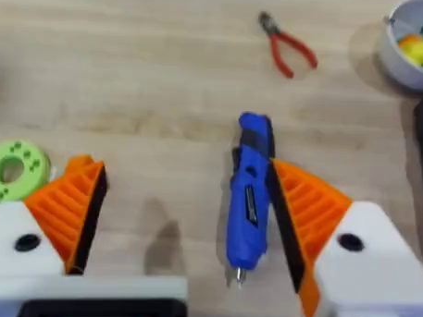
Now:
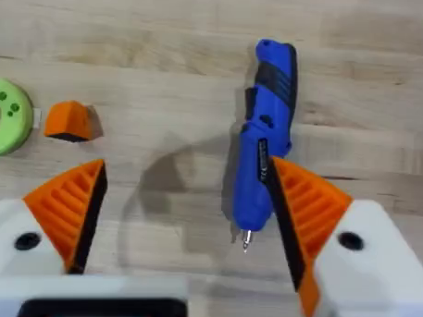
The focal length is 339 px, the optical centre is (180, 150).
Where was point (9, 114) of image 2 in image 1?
[31, 168]
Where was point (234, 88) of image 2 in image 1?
[222, 151]
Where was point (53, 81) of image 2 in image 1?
[71, 146]
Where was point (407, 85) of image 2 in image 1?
[366, 149]
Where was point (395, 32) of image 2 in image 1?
[349, 110]
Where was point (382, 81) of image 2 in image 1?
[345, 146]
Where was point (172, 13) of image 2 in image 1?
[171, 96]
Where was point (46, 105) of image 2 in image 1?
[63, 165]
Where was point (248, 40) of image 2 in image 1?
[232, 115]
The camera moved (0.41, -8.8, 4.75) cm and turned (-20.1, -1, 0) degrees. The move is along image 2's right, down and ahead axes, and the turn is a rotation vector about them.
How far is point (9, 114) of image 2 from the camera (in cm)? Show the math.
Match in image 1: (31, 168)
Lens distortion: small
Without the rotation = (31, 168) rotated by (20.1, 1, 0) degrees = (32, 46)
Disparity in y = 46 − 114 = -68 px
Pixels from centre = 46 − 150 = -104 px
Depth = (focal length × move down − pixels from centre × move ahead) / disparity = (339 × (-8.8) − (-104) × 4.75) / (-68) = (-2983.2 − (-494)) / (-68) = -2489.2 / (-68) = 36.6 cm
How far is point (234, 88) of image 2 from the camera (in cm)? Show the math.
Match in image 1: (222, 151)
Lens distortion: small
Without the rotation = (222, 151) rotated by (20.1, 1, 0) degrees = (231, 27)
Disparity in y = 27 − 88 = -61 px
Pixels from centre = 27 − 150 = -123 px
Depth = (focal length × move down − pixels from centre × move ahead) / disparity = (339 × (-8.8) − (-123) × 4.75) / (-61) = (-2983.2 − (-584.25)) / (-61) = -2398.95 / (-61) = 39.3 cm
